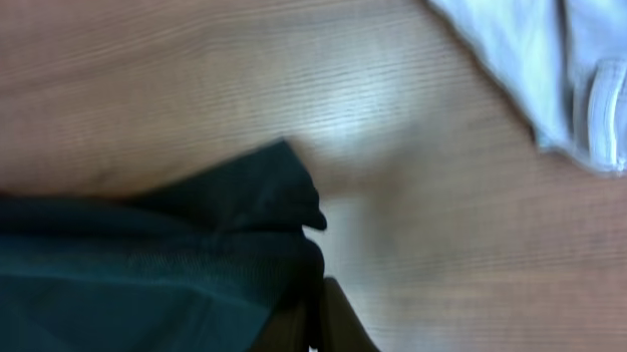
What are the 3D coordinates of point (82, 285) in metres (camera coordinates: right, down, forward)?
(-0.206, 0.098, 0.288)

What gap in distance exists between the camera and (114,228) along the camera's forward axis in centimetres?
26.5

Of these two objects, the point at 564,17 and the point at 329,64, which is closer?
the point at 564,17

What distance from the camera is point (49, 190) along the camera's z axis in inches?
11.78

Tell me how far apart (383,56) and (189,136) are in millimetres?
167

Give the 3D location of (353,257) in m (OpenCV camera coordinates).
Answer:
(0.032, 0.064, 0.258)

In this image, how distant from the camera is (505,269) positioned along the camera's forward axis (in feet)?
0.787

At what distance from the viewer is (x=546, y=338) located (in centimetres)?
24.1

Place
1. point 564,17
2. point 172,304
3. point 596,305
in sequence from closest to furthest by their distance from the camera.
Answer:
1. point 564,17
2. point 596,305
3. point 172,304

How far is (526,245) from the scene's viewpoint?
235 mm

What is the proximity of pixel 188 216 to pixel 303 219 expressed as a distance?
0.325 ft

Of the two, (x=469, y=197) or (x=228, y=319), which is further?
(x=228, y=319)

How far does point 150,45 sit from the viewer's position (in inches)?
10.42

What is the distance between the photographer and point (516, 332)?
0.801 feet

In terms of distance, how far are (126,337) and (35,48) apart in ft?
0.885

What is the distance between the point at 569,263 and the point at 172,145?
0.318 m

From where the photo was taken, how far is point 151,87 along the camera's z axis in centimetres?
26.9

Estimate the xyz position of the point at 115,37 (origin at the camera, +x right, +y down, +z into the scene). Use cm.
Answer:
(-16.6, -11.6, 26.9)

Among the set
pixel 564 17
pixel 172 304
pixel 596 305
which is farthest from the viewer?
pixel 172 304

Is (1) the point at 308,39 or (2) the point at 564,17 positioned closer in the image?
(2) the point at 564,17

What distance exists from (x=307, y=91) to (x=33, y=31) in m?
0.251

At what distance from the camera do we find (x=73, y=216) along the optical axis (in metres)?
0.272

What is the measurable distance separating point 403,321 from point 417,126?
0.153 metres
